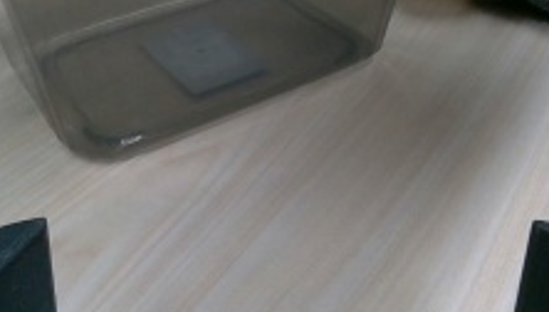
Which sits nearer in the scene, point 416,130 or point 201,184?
point 201,184

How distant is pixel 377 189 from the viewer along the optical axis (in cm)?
24.6

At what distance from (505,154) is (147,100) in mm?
172

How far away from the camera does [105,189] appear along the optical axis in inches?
9.43

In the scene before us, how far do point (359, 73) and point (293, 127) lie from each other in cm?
6.4

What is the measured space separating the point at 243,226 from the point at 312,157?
0.055m

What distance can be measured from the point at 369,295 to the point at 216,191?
0.270 ft

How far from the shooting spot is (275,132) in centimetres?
27.4

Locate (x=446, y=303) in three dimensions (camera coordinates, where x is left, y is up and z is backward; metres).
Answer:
(-0.064, -0.055, -0.200)

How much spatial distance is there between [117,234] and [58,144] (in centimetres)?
7.1

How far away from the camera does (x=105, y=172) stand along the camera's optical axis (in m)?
0.248

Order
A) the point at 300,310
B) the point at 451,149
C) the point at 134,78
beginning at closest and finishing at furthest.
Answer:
the point at 300,310
the point at 134,78
the point at 451,149

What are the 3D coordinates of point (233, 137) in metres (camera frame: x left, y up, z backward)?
(0.021, 0.009, -0.270)

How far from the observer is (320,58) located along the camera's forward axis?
0.294m

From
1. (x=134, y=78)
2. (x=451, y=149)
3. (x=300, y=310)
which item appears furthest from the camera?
(x=451, y=149)

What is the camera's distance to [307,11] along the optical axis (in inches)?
10.50

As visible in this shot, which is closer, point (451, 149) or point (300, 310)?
point (300, 310)

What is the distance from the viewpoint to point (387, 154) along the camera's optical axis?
0.866 ft

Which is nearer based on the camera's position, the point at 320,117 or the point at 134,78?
the point at 134,78

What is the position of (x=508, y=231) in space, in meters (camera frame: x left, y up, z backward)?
(-0.098, -0.032, -0.230)

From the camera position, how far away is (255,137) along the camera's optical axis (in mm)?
270

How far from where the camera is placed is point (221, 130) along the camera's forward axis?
27.4 cm

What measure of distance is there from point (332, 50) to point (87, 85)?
13.3cm
